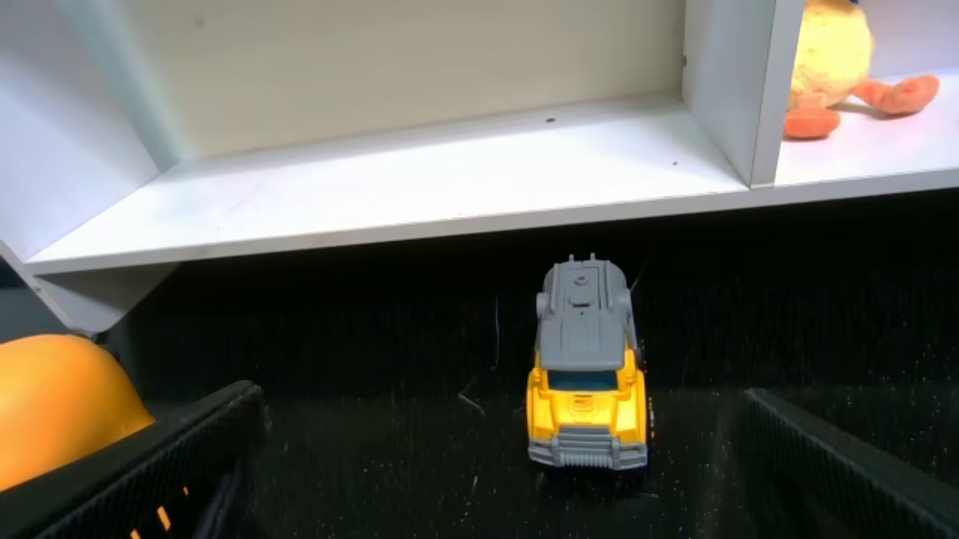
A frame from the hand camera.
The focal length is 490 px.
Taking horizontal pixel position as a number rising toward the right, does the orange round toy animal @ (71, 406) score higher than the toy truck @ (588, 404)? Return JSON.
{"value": "no"}
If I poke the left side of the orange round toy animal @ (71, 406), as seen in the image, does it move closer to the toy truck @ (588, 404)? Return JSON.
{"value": "yes"}
